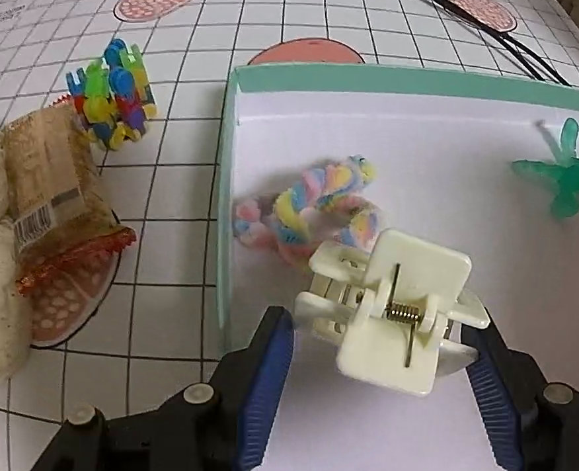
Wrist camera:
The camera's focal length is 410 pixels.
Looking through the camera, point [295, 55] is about 22.3 cm away.
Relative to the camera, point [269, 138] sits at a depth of 18.6 cm.
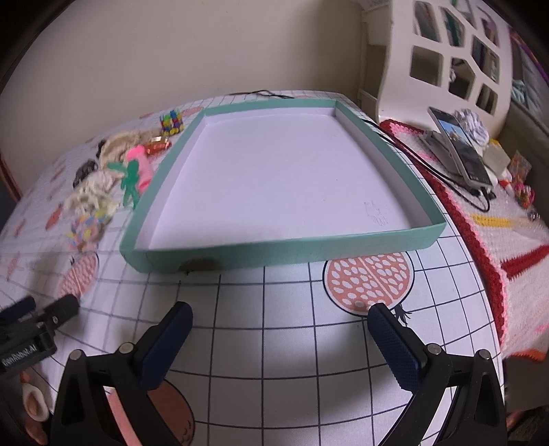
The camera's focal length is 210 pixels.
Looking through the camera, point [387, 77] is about 23.9 cm away.
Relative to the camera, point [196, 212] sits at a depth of 16.9 cm.
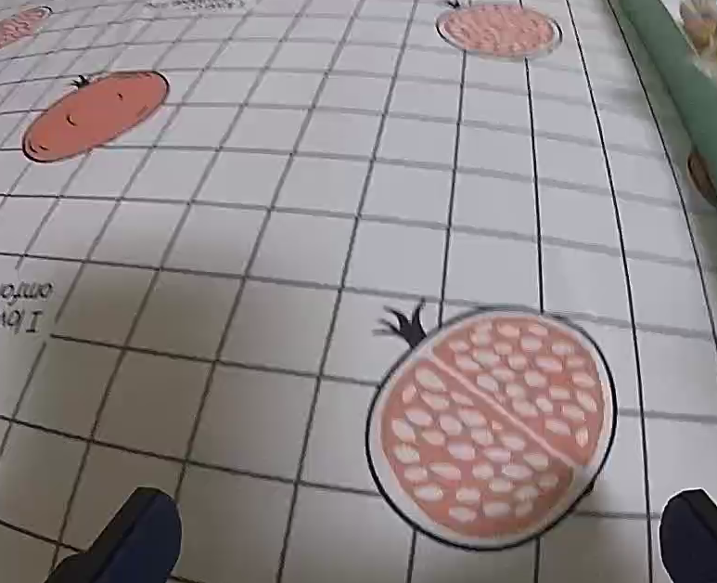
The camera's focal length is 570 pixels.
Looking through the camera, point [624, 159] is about 20.1 cm away.
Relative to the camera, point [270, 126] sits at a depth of 21.2 cm.
